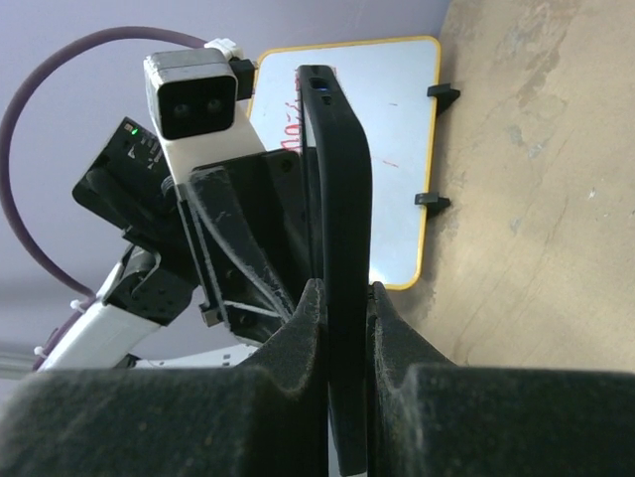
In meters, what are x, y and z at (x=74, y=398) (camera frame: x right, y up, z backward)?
(-0.019, -0.012, -0.035)

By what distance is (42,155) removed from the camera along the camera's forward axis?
2.150 feet

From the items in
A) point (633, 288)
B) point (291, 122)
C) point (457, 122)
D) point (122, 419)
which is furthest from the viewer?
point (291, 122)

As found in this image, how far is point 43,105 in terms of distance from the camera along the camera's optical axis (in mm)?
632

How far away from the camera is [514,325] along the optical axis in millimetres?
354

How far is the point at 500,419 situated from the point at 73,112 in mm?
732

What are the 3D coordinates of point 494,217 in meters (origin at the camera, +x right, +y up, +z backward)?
(0.175, 0.021, -0.413)

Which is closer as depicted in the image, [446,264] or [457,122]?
[446,264]

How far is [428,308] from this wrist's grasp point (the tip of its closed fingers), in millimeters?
381

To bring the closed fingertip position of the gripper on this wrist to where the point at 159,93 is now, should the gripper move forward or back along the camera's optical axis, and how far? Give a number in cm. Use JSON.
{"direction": "forward", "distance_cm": 7.4}

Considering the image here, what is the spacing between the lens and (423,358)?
80 mm

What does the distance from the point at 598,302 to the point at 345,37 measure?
536 mm

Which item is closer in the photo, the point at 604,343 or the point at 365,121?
the point at 604,343

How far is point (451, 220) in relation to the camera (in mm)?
494

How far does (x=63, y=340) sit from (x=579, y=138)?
1.624 feet

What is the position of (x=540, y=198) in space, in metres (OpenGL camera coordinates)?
(0.191, 0.035, -0.355)

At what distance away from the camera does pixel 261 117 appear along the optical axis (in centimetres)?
63.3

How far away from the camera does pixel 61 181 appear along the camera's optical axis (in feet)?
2.202

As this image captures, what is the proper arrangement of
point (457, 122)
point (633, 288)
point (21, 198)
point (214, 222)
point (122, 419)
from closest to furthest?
point (122, 419)
point (214, 222)
point (633, 288)
point (457, 122)
point (21, 198)

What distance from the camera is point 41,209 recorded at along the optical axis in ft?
2.237

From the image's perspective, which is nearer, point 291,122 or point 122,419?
point 122,419

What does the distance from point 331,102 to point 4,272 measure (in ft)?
2.549

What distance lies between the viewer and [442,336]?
0.462 m

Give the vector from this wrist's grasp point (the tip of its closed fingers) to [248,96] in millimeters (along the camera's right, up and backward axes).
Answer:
(-50, 98, -101)

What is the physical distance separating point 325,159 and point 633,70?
1.028 feet

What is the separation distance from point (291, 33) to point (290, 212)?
49.3 centimetres

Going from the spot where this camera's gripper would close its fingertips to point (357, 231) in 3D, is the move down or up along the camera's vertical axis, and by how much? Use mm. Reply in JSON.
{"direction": "up", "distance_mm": 19}
